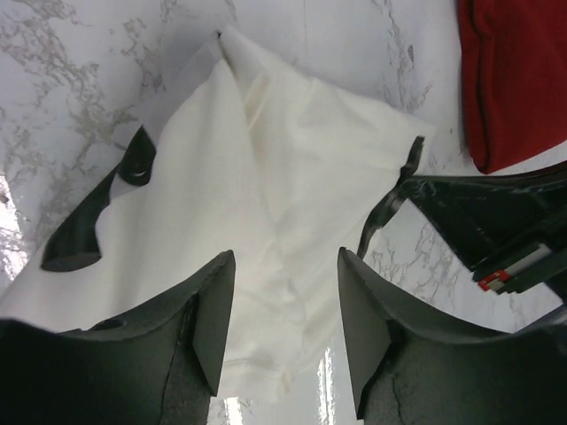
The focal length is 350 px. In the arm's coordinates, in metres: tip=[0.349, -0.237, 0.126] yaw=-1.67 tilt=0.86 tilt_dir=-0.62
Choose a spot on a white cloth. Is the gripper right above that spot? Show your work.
White cloth: at (276, 161)
Going straight down, the gripper lands at: (216, 222)
Gap right in the image ~ 0.053 m
Gap up in the image ~ 0.038 m
Image right, in the arm's axes = (cos(yaw), sin(yaw)) = (cos(-1.67), sin(-1.67)) = (-0.099, -0.995)
Image up, in the arm's axes = (-sin(yaw), cos(yaw)) = (0.995, -0.099)
Move = gap right * image right + gap up * image up = 0.053 * (-0.099, -0.995) + 0.038 * (0.995, -0.099) = (0.033, -0.056) m
New position = tip + move = (0.349, -0.237) + (0.033, -0.056) = (0.382, -0.293) m
Length of the move = sqrt(0.033**2 + (-0.056)**2) = 0.065 m
Lined up (within 0.02 m)? 0.065 >= 0.02, so no
